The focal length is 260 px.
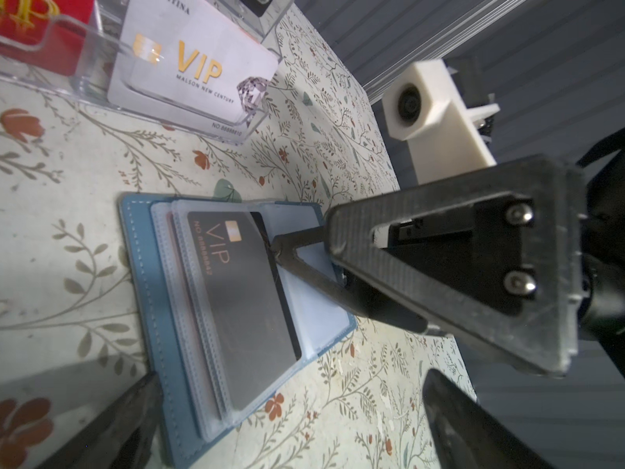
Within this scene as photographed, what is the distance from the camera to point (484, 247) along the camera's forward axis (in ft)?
0.334

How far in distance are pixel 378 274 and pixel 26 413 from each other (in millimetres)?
110

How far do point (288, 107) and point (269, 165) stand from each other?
0.327 feet

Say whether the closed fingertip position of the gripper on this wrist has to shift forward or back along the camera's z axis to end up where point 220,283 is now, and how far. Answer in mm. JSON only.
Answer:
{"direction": "forward", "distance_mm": 29}

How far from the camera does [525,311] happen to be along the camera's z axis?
90 mm

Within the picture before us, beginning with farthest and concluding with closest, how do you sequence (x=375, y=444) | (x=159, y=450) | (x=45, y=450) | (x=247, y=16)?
(x=375, y=444) → (x=247, y=16) → (x=159, y=450) → (x=45, y=450)

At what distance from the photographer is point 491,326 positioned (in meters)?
0.087

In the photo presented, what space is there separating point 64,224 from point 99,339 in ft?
0.135

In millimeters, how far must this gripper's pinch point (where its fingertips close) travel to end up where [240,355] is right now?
36

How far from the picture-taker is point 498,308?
0.095m

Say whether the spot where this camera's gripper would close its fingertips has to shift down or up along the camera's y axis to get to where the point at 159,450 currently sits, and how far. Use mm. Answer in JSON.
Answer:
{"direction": "down", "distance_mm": 23}

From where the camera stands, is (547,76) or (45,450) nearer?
(45,450)

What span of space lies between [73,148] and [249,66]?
10.1cm

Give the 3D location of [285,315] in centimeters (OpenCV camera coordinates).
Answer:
(-1.6, 4.4, 15.2)

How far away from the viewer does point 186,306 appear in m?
0.106

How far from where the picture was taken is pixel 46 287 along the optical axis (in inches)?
3.15

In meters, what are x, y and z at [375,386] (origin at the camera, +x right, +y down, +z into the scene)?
(0.056, 0.129, 0.244)

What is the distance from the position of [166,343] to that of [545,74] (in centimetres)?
78.4

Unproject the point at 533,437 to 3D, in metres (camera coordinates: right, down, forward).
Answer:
(0.455, 0.394, 0.585)

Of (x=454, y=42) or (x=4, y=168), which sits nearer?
(x=4, y=168)

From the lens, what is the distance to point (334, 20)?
1.741ft

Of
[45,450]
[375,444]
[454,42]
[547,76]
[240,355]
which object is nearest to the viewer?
[45,450]

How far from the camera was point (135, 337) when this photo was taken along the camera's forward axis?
3.82 inches

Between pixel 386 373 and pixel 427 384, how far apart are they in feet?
0.640

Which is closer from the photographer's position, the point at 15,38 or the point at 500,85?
the point at 15,38

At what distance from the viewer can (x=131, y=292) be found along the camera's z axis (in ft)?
0.331

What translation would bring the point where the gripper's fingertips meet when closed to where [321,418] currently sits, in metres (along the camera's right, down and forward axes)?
(0.014, 0.061, 0.078)
